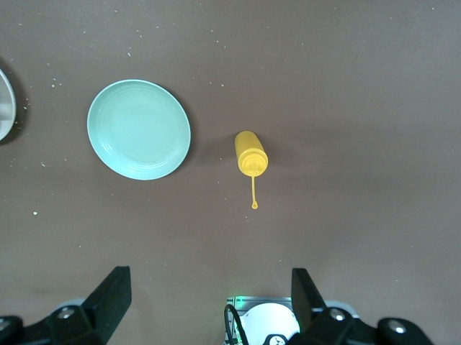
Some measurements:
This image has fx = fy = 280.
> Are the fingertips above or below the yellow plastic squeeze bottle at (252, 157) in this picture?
below
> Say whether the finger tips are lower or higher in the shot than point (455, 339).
higher
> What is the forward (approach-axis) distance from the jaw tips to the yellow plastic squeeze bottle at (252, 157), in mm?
278
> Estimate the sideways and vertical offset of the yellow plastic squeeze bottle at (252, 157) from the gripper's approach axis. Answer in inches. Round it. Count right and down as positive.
(+2, -2)
